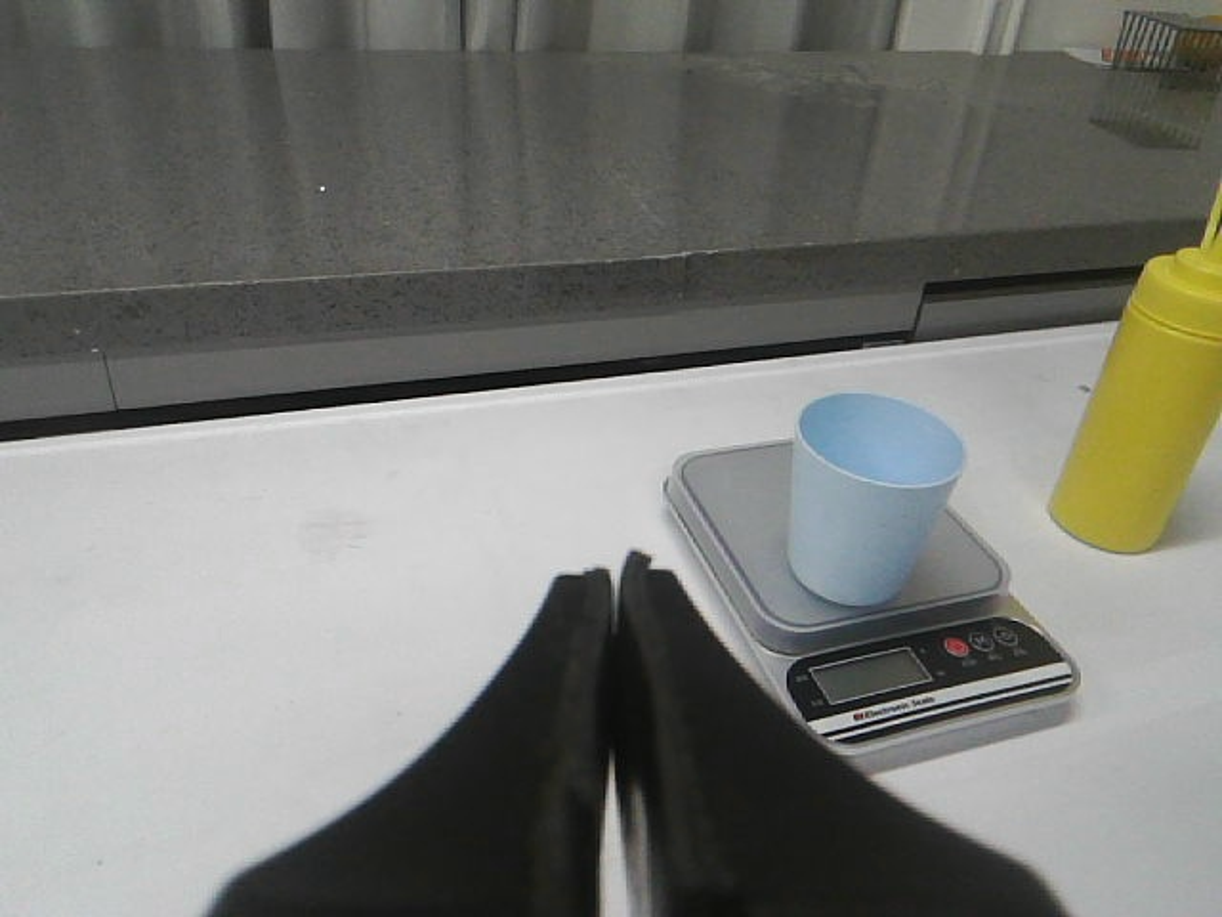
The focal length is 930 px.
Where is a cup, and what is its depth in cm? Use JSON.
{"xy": [875, 459], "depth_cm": 46.6}
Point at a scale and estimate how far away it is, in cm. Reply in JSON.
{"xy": [940, 669], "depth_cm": 44.5}
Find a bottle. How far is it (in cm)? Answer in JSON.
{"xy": [1156, 402], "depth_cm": 50.5}
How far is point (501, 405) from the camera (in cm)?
65.2
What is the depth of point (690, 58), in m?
1.20
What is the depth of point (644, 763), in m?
0.09
